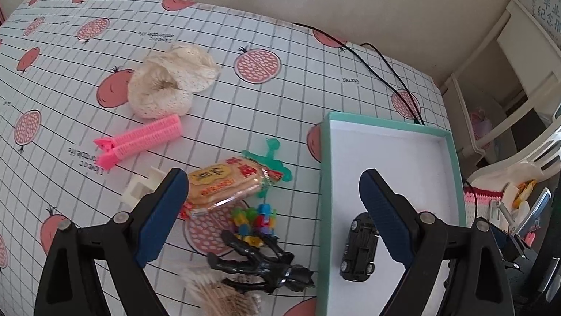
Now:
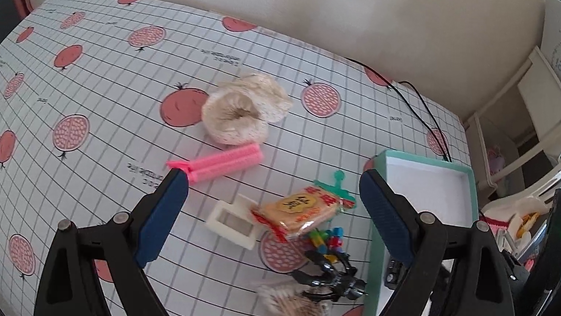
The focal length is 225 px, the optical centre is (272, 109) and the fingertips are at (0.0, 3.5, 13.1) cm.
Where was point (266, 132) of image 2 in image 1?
[188, 102]
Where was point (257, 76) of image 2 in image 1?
[183, 48]
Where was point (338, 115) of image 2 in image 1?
[276, 80]
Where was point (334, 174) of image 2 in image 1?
[268, 143]
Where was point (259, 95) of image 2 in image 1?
[176, 64]
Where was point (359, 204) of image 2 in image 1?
[299, 177]
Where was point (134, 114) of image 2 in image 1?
[76, 101]
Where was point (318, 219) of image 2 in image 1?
[231, 192]
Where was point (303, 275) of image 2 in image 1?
[215, 259]
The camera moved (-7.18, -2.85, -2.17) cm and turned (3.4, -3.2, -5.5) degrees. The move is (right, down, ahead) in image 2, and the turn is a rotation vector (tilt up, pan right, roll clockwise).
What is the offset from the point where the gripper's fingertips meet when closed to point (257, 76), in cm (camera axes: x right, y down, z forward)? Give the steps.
In image 1: (183, 48)
Lens distortion: too large to triangulate
Depth by eye ≈ 29.3 cm
Right of the camera = (x - centre x) · depth / focal length = (257 - 272) · 29.3 / 225 = -2.0 cm
Down from the camera = (y - centre y) · depth / focal length = (76 - 109) · 29.3 / 225 = -4.3 cm
Offset = (right, down, depth) - fingertips = (-2.0, -4.3, 29.3) - (0.0, 3.5, 13.1) = (-2.0, -7.8, 16.2) cm
If I closed now, would that point be between the fingertips? no
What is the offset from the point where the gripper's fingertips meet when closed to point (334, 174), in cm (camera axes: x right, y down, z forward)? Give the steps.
In image 1: (268, 143)
Lens distortion: too large to triangulate
Depth by eye ≈ 25.9 cm
Right of the camera ≈ 7.6 cm
Down from the camera ≈ 8.0 cm
Offset = (right, down, depth) - fingertips = (7.6, 8.0, 25.9) - (0.0, 3.5, 13.1) = (7.6, 4.5, 12.8) cm
If I closed now, would that point be between the fingertips? no
